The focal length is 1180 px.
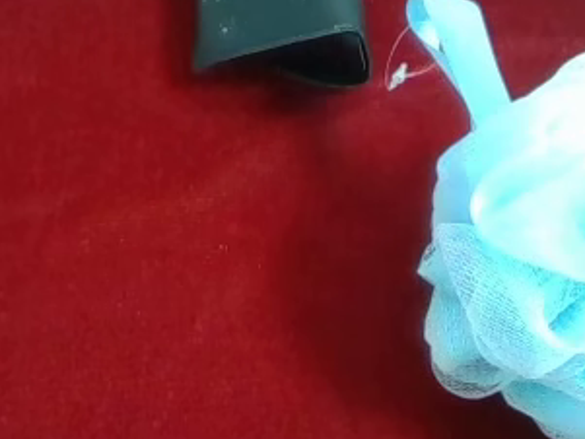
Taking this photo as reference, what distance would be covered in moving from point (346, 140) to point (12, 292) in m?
0.146

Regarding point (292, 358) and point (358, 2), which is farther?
point (358, 2)

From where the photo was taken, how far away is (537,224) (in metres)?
0.343

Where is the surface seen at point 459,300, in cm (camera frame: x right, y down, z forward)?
(5.0, 2.4, 36.3)

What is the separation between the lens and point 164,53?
49.5 cm

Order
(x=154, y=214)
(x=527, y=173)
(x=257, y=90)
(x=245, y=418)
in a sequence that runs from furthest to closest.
(x=257, y=90) > (x=154, y=214) > (x=245, y=418) > (x=527, y=173)

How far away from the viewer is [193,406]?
0.396 metres

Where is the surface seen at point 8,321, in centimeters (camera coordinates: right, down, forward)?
(-9.9, 3.6, 40.8)

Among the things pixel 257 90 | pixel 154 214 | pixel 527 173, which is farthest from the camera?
pixel 257 90

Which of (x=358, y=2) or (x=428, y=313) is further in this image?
(x=358, y=2)

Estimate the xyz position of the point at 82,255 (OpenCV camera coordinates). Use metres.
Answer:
(-0.077, 0.013, 0.429)

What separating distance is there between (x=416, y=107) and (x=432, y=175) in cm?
3.6

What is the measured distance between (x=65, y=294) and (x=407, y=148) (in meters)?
0.149

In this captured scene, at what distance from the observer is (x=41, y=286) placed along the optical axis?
41.9 cm

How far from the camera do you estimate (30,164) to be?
45.3 centimetres

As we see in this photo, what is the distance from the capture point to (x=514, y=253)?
346 millimetres

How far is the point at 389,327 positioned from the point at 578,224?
0.104 m

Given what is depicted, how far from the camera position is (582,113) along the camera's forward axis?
0.354m

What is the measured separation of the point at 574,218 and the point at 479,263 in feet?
0.106

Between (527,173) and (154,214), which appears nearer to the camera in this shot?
(527,173)

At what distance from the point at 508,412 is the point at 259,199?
0.121 meters

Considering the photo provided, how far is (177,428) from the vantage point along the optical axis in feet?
1.281

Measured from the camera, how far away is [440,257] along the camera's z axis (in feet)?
1.250
